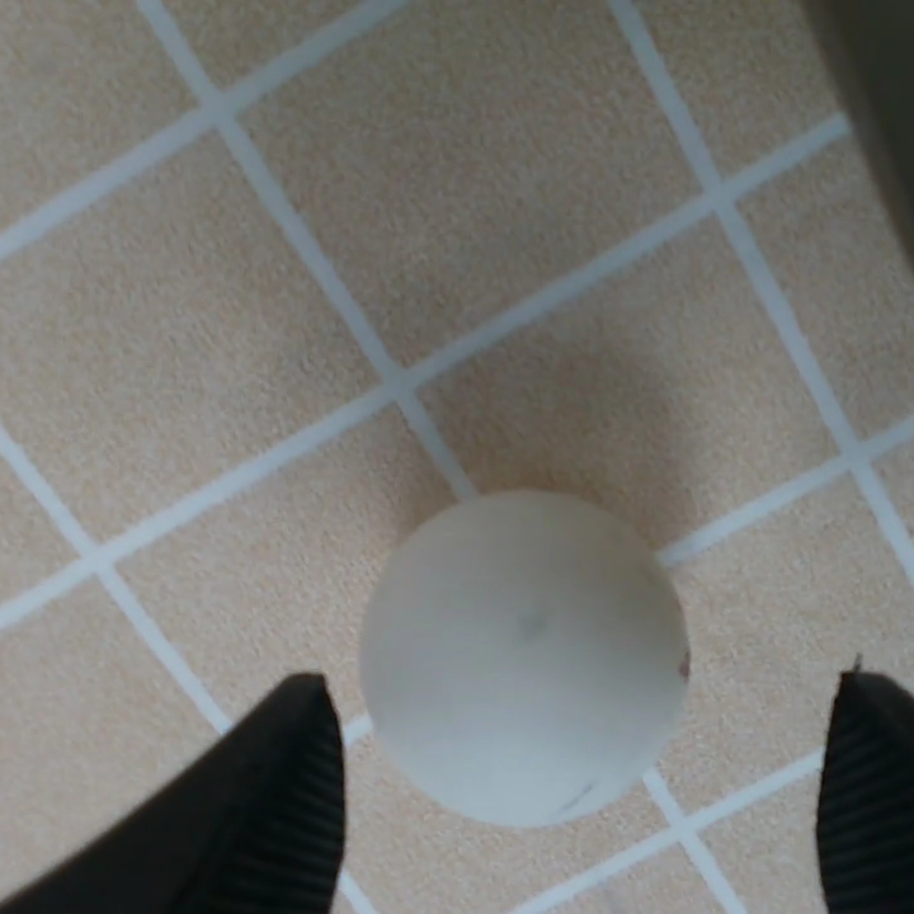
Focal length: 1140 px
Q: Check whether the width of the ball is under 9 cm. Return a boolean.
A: true
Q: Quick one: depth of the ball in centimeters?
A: 11.7
